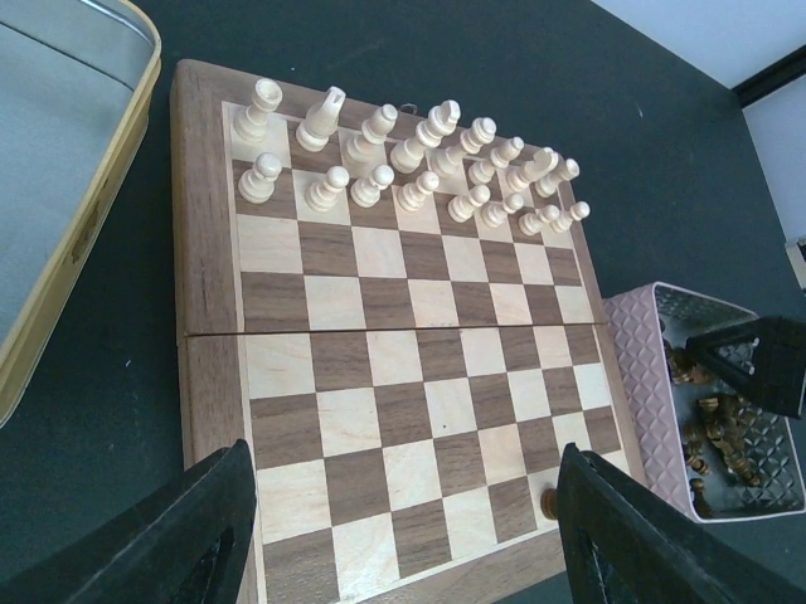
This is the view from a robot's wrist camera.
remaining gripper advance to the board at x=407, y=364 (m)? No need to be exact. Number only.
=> 0.15
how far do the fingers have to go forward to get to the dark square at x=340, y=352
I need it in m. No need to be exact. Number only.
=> 0.14
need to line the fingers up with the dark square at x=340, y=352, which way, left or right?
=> left
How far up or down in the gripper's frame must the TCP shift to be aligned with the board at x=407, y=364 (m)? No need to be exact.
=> down by 0.07
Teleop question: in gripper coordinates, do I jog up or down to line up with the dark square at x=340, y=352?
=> down
